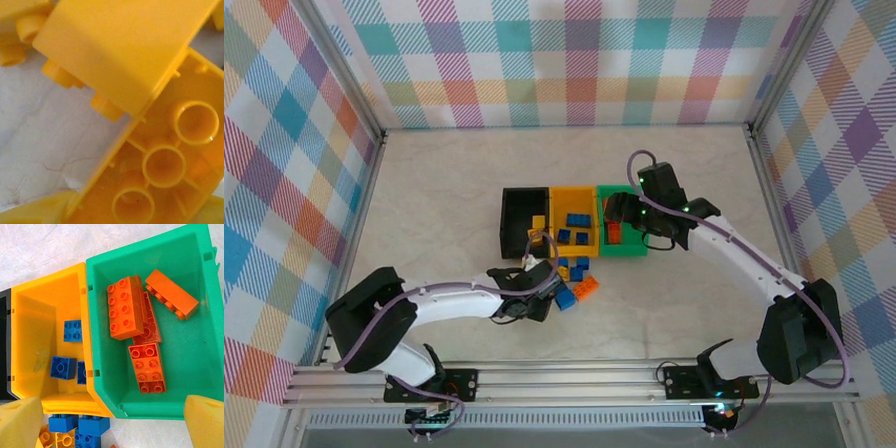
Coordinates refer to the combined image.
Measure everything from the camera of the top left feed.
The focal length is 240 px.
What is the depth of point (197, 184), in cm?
7.0
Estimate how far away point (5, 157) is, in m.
0.093
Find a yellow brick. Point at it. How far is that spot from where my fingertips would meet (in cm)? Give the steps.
Where the fingertips would meet: at (130, 203), depth ≈ 9.3 cm
Yellow brick: at (170, 176), depth ≈ 6.8 cm
Forward = object depth - fingertip depth = 6.8 - 9.3 = -2.5 cm
Right of the fingertips ≈ 1.1 cm
Down from the fingertips ≈ -1.7 cm
Straight-line distance = sqrt(forward^2 + right^2 + down^2) = sqrt((-2.5)^2 + 1.1^2 + (-1.7)^2) = 3.2 cm
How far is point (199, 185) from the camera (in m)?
0.070
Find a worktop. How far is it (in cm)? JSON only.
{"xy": [3, 130], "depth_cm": 9.2}
